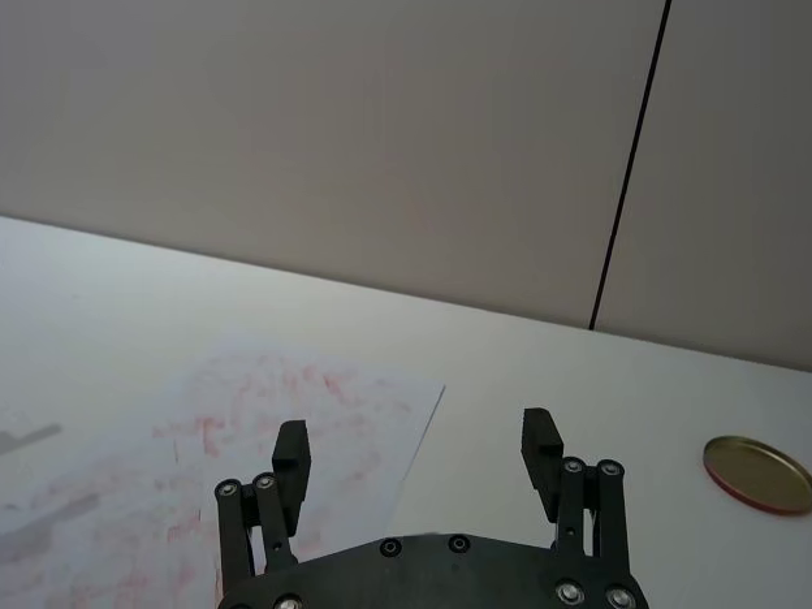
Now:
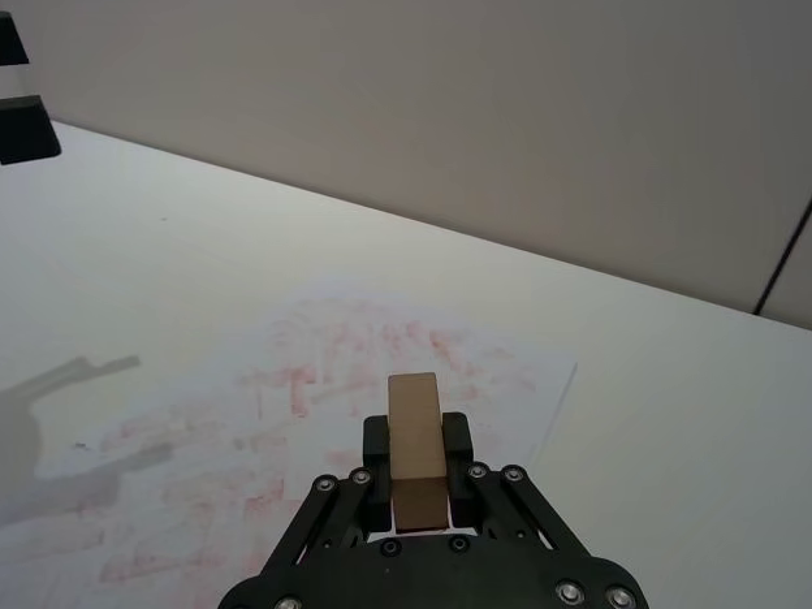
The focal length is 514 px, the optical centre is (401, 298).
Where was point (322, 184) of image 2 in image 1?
[222, 250]
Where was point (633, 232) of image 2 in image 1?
[487, 273]
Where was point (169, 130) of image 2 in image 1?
[70, 209]
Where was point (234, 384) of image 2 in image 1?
[152, 437]
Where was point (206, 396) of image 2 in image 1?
[126, 450]
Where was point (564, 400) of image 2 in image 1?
[433, 416]
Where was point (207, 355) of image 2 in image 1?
[125, 415]
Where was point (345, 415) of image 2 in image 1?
[252, 451]
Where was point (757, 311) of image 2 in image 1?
[591, 327]
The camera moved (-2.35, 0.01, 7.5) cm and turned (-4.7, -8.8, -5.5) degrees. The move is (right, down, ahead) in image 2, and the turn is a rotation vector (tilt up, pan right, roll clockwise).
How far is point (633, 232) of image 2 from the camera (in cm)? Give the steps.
In image 1: (487, 273)
Lens distortion: small
With the camera's turn undone = (487, 273) rotated by (4.7, 8.8, 5.5) degrees = (576, 241)
Disparity in x = 576 - 633 = -57 px
Pixels from centre = 576 - 401 = 175 px
Depth = (focal length * move right - pixels from centre * move ahead) / disparity = (514 * (-2.35) - 175 * 7.5) / (-57) = (-1207.9 - 1312.5) / (-57) = -2520.4 / (-57) = 44.2 cm
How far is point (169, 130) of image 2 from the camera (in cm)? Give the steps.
In image 1: (70, 209)
Lens distortion: small
With the camera's turn undone = (70, 209) rotated by (4.7, 8.8, 5.5) degrees = (178, 148)
Disparity in y = 148 - 130 = 18 px
Pixels from centre = 148 - 298 = -150 px
Depth = (focal length * move down - pixels from centre * move ahead) / disparity = (514 * 0.01 - (-150) * 7.5) / 18 = (5.14 - (-1125)) / 18 = 1130.14 / 18 = 62.8 cm
